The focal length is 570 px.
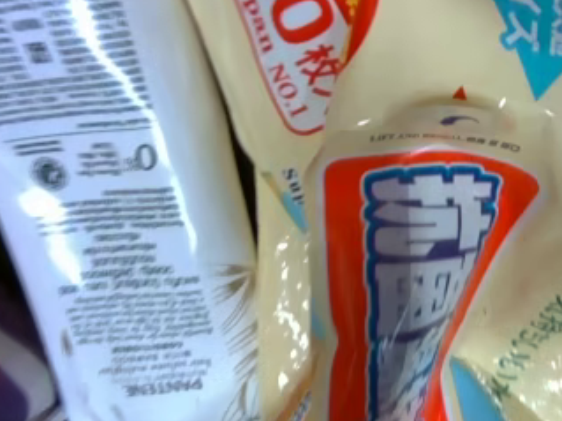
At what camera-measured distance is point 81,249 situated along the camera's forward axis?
149 millimetres

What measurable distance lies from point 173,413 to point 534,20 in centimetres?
13.2

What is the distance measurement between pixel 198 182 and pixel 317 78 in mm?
38

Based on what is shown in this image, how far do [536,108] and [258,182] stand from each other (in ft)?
0.22

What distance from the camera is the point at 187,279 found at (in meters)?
0.15

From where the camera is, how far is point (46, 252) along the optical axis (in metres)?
0.15

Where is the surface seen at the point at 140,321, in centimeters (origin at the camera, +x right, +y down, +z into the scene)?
(-3.5, 2.9, 15.2)

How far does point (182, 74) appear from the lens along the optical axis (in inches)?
5.35

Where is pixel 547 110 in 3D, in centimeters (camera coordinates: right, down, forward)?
(5.7, -2.2, 11.7)

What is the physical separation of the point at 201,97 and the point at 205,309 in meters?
0.05

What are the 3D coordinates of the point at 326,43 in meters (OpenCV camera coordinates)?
(0.010, -0.036, 0.127)

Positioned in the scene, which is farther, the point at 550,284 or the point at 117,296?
the point at 117,296

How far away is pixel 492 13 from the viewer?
0.12 m

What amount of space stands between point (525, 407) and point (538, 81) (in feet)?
0.27

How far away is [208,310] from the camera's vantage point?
0.15 meters

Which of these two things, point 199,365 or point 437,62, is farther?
point 199,365

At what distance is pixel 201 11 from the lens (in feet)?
0.44

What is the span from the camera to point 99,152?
142 millimetres

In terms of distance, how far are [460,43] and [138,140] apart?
0.07m

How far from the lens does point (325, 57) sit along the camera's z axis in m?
0.13

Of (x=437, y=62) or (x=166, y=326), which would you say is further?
(x=166, y=326)
